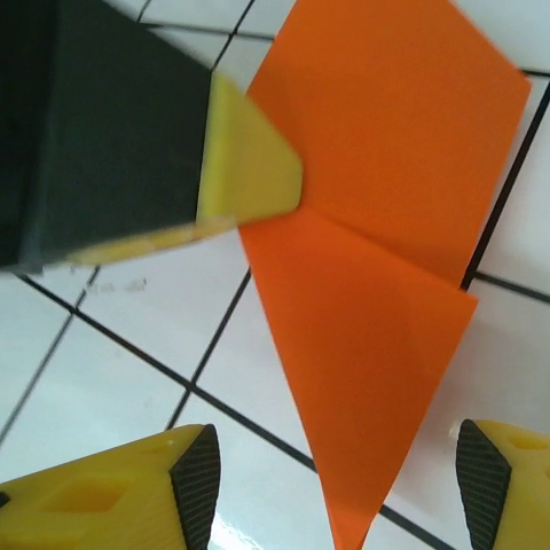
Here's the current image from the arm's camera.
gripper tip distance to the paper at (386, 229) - 2.9 inches
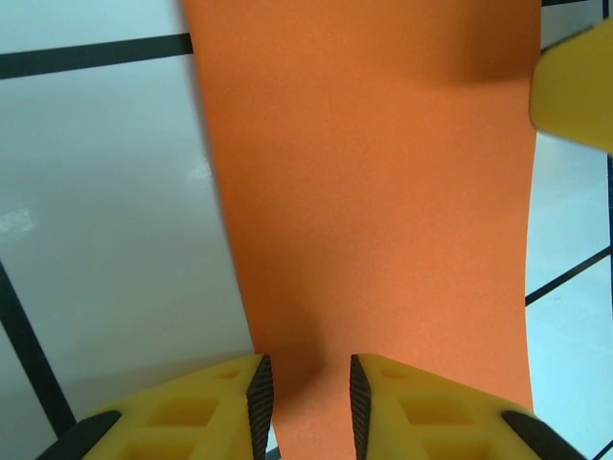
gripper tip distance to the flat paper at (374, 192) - 1.9 inches
